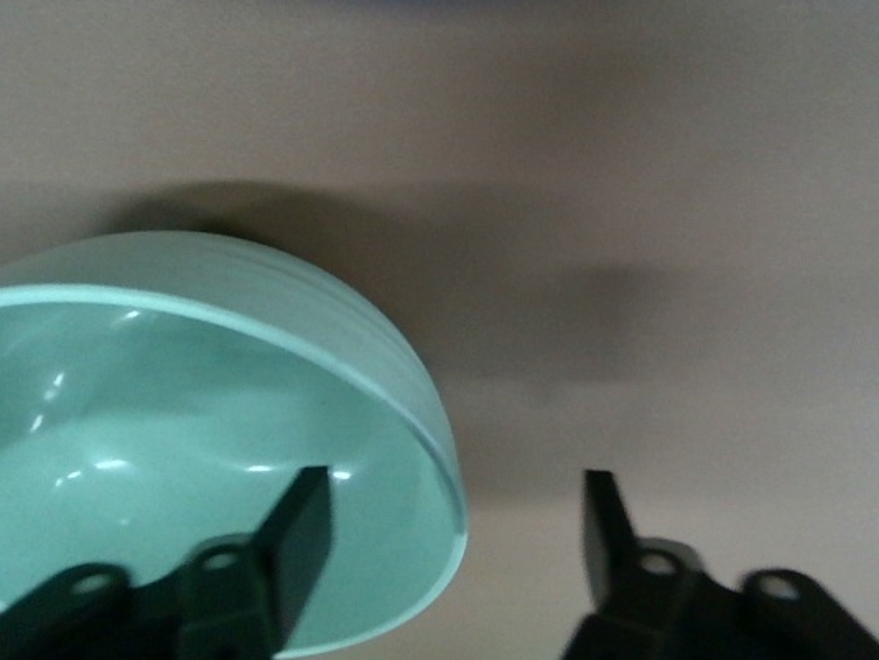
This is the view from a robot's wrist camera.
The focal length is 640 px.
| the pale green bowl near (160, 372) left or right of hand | Left. |
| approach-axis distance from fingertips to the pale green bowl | 23 mm. |
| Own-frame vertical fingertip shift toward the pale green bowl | Up. |
